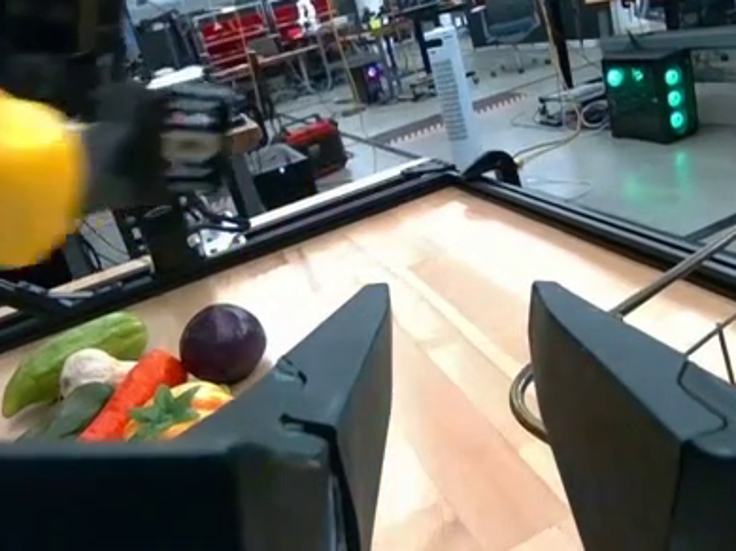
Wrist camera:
Q1. gripper to the orange carrot at [165, 368]: go left or go right?
A1. The orange carrot at [165, 368] lies to the gripper's left.

Q2. In the image seen by the wrist camera, must the arm shift upward or downward to aim at the orange carrot at [165, 368]?
A2. To be aimed dead at the orange carrot at [165, 368], I should move in my camera view down.

Q3. What distance along the pointing axis separates the jaws from the orange carrot at [165, 368] in millimetres?
A3. Only counting the approach direction, the orange carrot at [165, 368] is forward of the fingertip plane by 312 millimetres.

